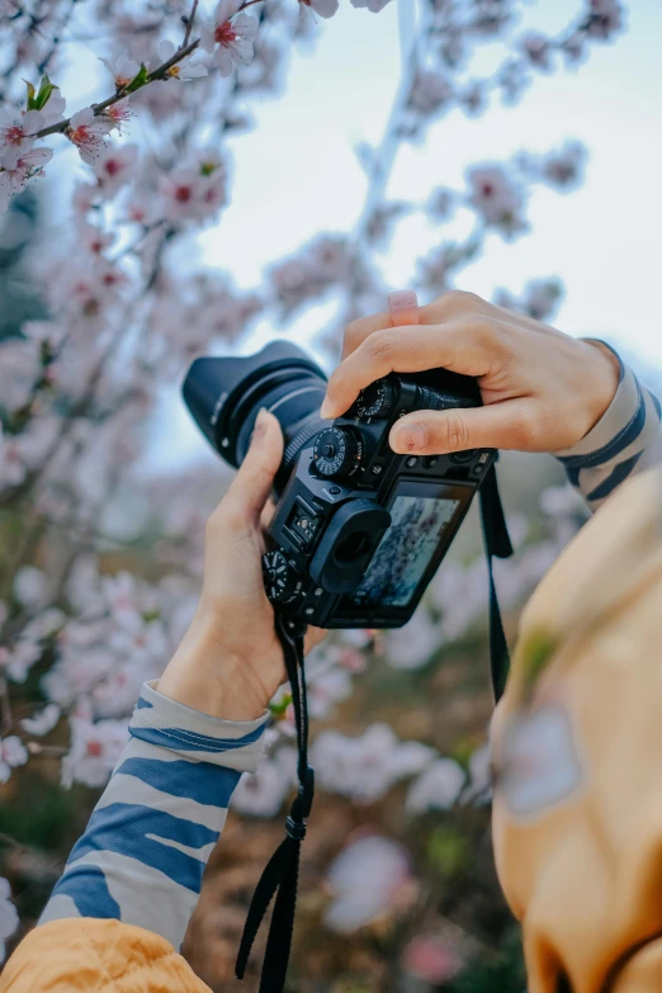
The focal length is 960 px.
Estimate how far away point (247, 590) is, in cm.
48.1
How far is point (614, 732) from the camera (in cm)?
31.7
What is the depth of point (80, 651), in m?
0.713
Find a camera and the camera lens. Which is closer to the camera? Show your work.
Camera: pixel (343, 483), depth ~ 44.2 cm
Camera lens: pixel (253, 391), depth ~ 53.8 cm
Compare the depths: 44.2 < 53.8
Closer to the camera: camera
